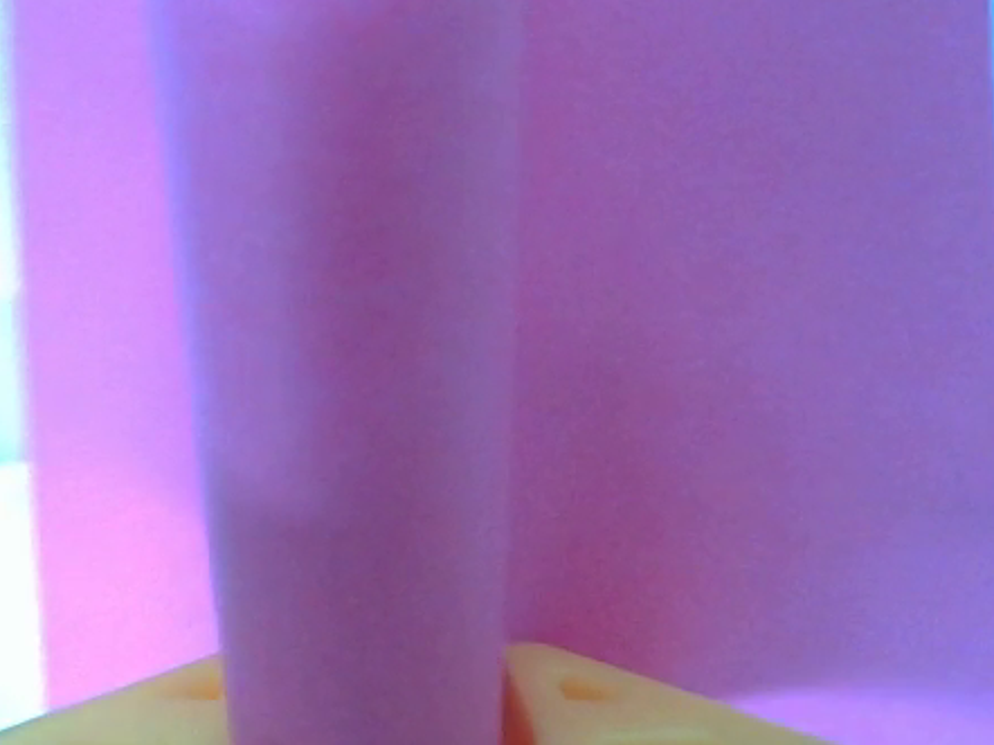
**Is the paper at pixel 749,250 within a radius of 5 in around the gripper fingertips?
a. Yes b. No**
a

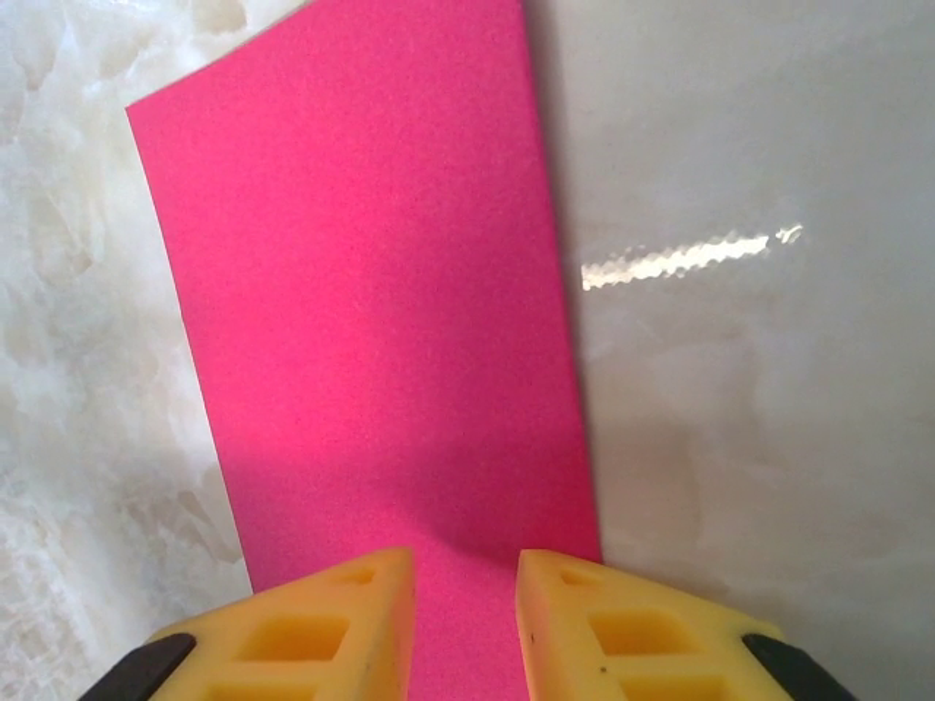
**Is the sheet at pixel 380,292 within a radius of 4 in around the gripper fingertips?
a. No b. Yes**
b

